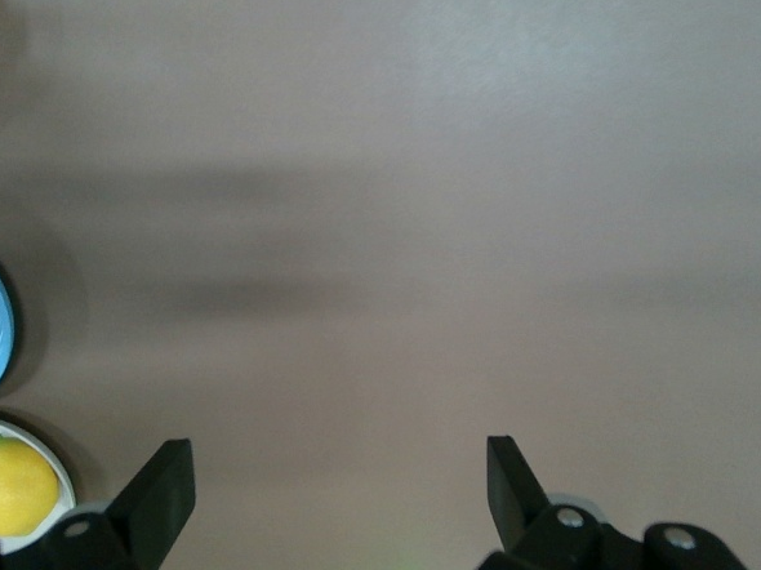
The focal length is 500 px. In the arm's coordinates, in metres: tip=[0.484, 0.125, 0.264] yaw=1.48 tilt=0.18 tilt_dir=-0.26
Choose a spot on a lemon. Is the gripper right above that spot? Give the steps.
Lemon: pixel (12, 486)
Spot straight below the gripper: (367, 242)
Gap right in the image ≈ -0.314 m
Gap up in the image ≈ -0.206 m
Image right, in the arm's axes = (cos(yaw), sin(yaw)) = (cos(1.48), sin(1.48)) = (0.091, 0.996)
Image up, in the arm's axes = (-sin(yaw), cos(yaw)) = (-0.996, 0.091)
Move = gap right · image right + gap up · image up = -0.314 · (0.091, 0.996) + (-0.206) · (-0.996, 0.091) = (0.177, -0.331) m
New position = tip + move = (0.484, 0.125) + (0.177, -0.331) = (0.661, -0.206) m
Length of the move = √(0.177² + (-0.331)²) = 0.375 m
Lined up (within 0.02 m)? 0.375 ≥ 0.02, so no
